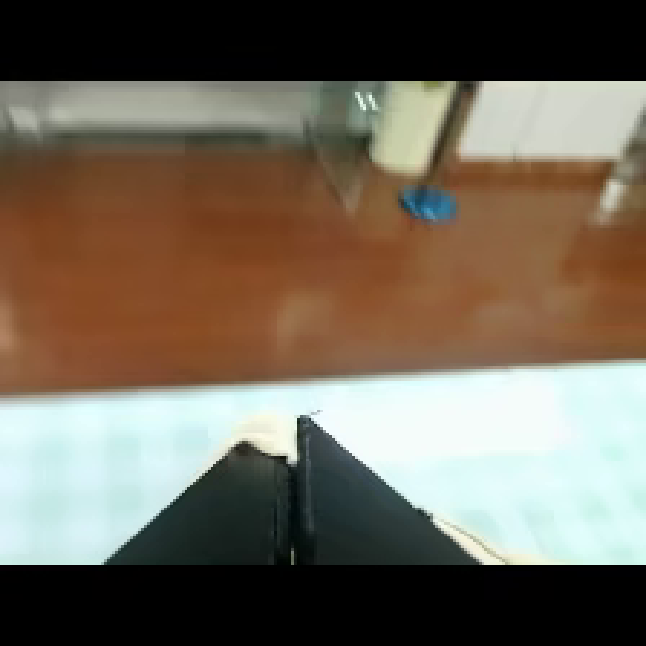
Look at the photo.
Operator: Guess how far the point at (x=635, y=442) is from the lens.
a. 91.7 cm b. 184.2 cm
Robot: a. 91.7 cm
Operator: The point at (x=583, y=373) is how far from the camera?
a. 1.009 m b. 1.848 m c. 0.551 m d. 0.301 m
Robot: a. 1.009 m
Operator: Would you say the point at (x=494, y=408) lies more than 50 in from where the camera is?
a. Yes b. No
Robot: b. No
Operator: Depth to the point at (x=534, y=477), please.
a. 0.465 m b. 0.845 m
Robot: b. 0.845 m
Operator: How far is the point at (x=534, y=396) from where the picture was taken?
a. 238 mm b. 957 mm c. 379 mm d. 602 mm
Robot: b. 957 mm
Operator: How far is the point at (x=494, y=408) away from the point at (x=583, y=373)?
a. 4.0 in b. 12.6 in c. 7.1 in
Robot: c. 7.1 in
